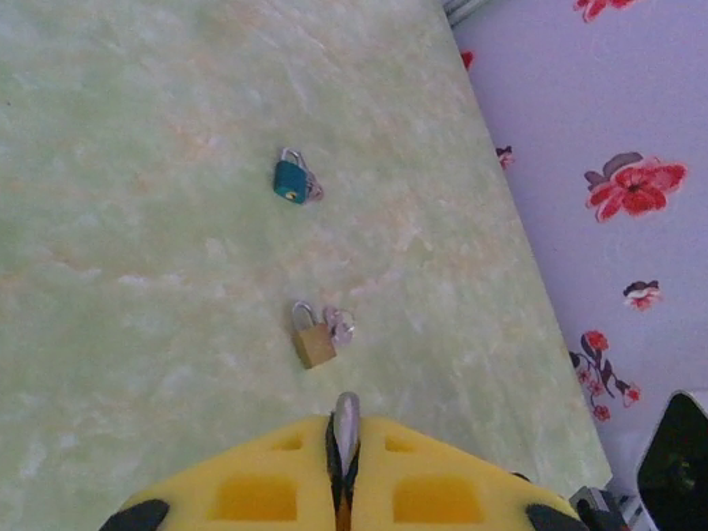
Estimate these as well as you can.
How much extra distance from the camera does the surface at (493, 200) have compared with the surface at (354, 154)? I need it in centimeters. 21.0 cm.
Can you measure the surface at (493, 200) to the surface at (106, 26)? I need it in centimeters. 49.7 cm.
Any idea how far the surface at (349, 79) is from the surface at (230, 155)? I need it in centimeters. 20.4 cm.
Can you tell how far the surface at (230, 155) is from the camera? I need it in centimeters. 35.6 cm.
